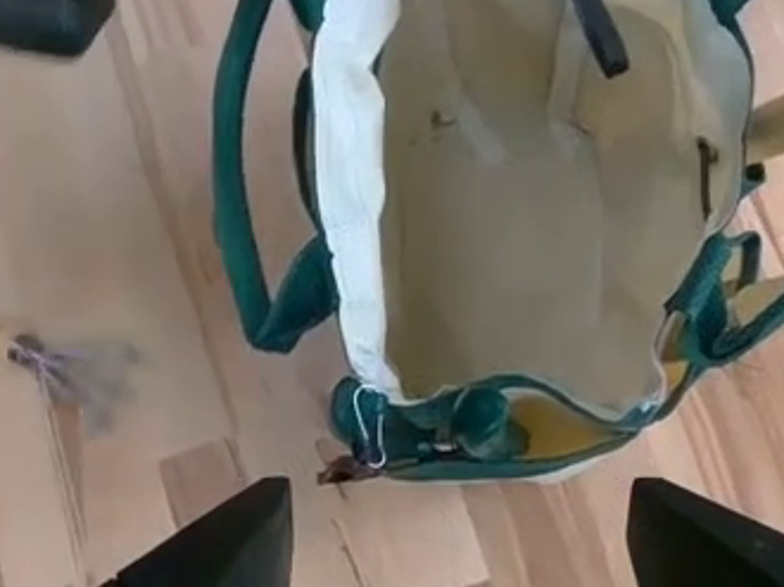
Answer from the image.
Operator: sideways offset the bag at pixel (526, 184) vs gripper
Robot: right by 1.9 inches
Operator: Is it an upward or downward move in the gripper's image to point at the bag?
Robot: up
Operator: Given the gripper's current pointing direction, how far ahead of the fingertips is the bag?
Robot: 11.3 inches
